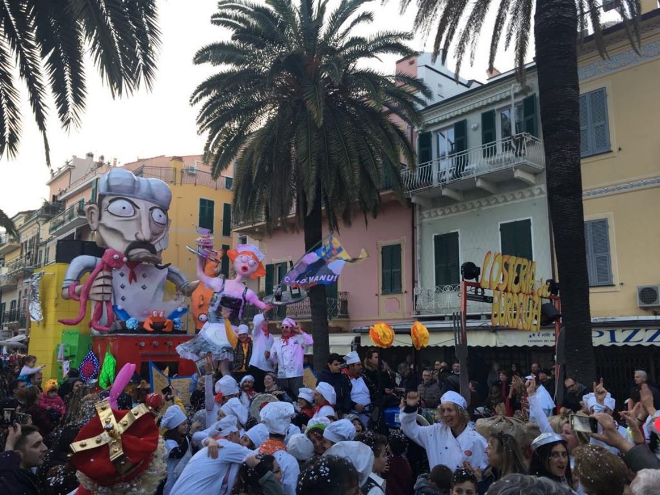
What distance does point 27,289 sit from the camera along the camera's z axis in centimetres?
4534

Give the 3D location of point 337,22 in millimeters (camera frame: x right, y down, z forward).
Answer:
(215, -6187, 16062)

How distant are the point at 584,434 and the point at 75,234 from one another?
125 feet

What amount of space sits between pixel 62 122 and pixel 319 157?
7690 mm

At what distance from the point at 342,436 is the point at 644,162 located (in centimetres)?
1395

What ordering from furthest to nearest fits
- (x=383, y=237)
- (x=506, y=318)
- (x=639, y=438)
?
(x=383, y=237) > (x=506, y=318) > (x=639, y=438)

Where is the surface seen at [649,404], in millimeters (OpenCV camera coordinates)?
(2758, 1355, 5047)

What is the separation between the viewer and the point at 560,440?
12.9ft

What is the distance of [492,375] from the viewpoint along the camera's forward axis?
15117 mm

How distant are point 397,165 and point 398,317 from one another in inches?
253

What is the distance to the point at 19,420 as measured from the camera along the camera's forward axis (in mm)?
4547

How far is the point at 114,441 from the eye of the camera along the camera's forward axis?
10.2 feet

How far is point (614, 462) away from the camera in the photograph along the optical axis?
10.3 ft

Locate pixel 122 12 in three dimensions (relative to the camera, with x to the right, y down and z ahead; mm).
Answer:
(-2786, -3158, 7848)

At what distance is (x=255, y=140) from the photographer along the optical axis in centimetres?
1641

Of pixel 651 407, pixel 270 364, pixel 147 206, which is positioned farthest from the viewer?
pixel 147 206

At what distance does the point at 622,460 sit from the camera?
339 cm

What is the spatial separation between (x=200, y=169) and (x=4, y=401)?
31.4 m

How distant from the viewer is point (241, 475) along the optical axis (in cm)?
405

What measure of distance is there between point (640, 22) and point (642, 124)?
2.68m

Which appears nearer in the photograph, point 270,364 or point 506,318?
point 506,318

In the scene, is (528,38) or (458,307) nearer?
(528,38)

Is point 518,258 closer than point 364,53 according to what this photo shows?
Yes
